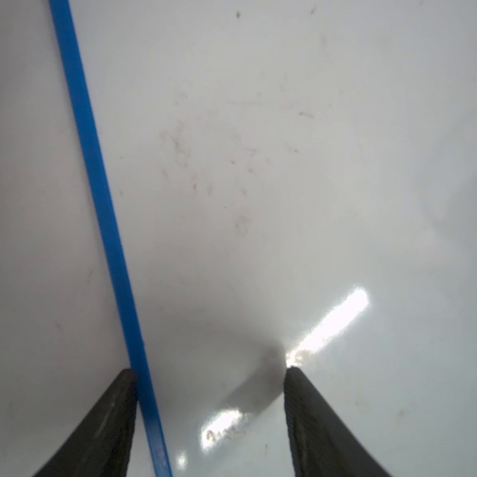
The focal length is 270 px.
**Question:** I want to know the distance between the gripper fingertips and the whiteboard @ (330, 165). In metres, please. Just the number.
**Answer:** 0.083

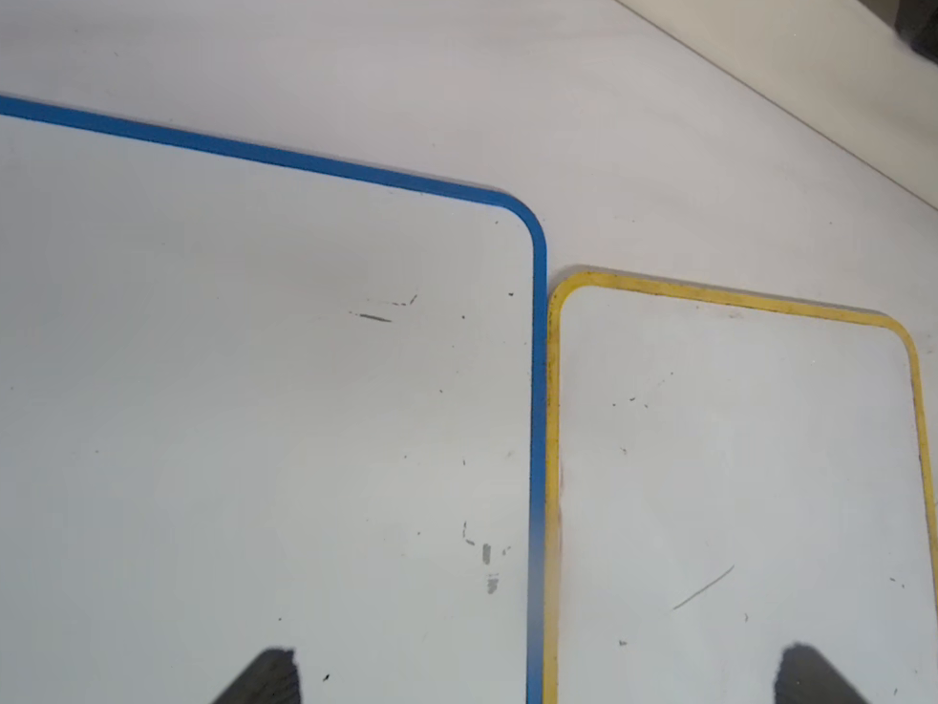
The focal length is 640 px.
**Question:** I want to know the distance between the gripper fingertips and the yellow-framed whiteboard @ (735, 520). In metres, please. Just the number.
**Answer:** 0.202

